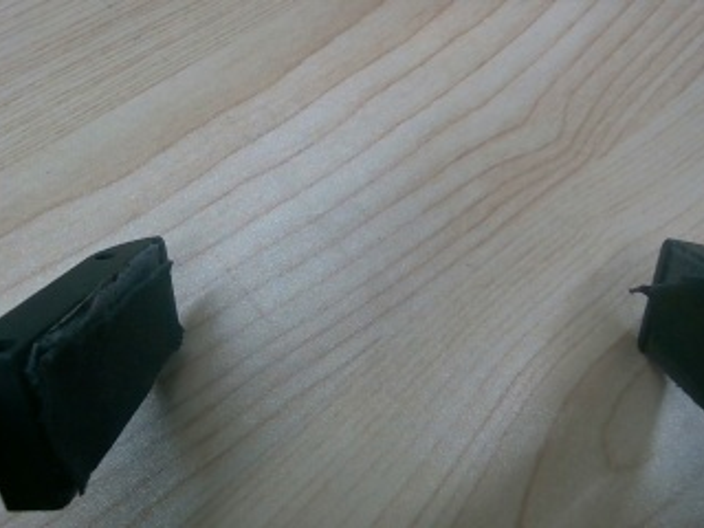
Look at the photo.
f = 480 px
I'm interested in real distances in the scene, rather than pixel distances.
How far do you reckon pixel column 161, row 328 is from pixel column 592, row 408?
Estimated: 3.1 inches.

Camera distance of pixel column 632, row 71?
Roughly 4.7 inches from the viewpoint.

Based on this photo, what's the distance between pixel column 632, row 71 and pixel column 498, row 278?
Somewhere around 2.8 inches.

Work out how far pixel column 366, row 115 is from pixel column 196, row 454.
Approximately 3.3 inches.

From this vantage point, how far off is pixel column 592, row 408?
3.5 inches or so.

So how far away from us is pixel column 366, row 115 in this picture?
Looks like 4.6 inches.

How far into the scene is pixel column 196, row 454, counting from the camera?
It's 3.5 inches away.

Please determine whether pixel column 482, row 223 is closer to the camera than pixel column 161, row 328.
No.

